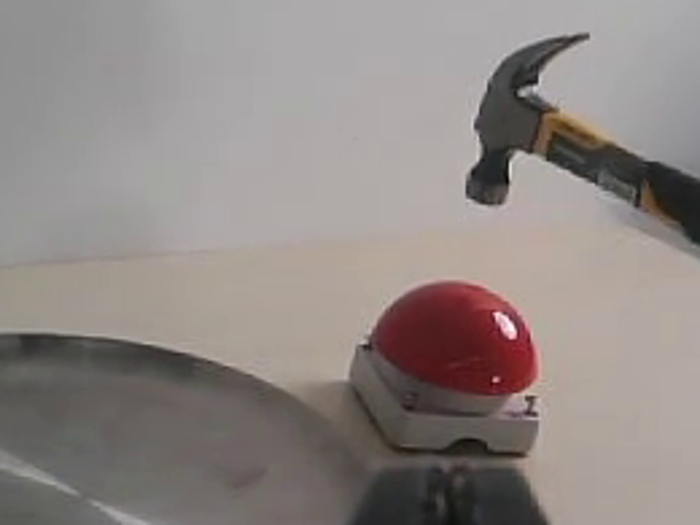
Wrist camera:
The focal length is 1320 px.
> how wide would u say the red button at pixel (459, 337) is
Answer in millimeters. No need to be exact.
85
